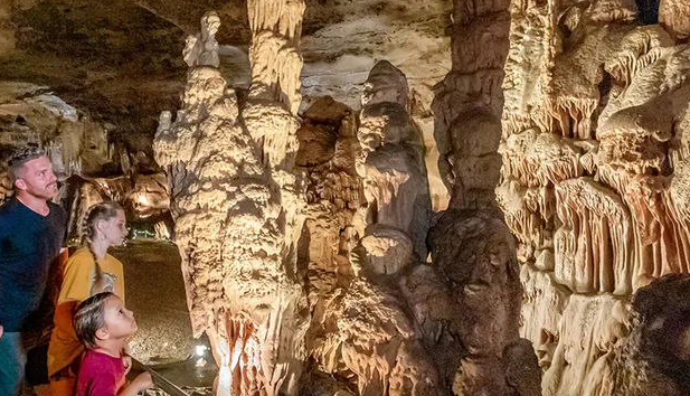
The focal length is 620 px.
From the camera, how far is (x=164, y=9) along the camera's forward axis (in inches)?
360

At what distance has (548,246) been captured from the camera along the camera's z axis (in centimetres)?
815

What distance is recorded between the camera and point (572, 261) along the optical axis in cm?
780

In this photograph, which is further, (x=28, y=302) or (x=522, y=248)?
(x=522, y=248)

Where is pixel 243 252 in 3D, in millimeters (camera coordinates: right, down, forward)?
(-1078, 577, 6525)

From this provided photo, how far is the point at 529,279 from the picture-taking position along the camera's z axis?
26.9ft

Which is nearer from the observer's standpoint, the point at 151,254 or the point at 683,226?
the point at 683,226

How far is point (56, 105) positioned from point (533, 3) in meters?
10.6

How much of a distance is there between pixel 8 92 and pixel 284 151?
8.84 metres

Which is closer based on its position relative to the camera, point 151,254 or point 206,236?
point 206,236

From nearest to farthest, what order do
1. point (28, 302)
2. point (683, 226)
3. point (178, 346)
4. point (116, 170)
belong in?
1. point (28, 302)
2. point (683, 226)
3. point (178, 346)
4. point (116, 170)

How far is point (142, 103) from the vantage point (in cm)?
1307

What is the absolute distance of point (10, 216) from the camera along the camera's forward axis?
2477mm

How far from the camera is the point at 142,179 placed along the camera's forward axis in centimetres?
1499

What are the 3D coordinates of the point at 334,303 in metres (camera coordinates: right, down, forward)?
(-0.08, 0.88, 5.12)

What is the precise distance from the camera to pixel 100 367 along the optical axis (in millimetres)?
2065

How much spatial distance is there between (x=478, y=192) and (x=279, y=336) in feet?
10.8

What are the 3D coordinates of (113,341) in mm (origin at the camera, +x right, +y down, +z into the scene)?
(-794, 493, 2091)

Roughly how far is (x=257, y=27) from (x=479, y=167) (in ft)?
11.3

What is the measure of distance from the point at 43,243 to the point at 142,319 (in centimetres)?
832

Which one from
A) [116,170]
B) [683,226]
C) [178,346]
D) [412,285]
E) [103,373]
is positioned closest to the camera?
[103,373]

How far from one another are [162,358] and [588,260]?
677 centimetres

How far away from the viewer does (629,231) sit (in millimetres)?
7149
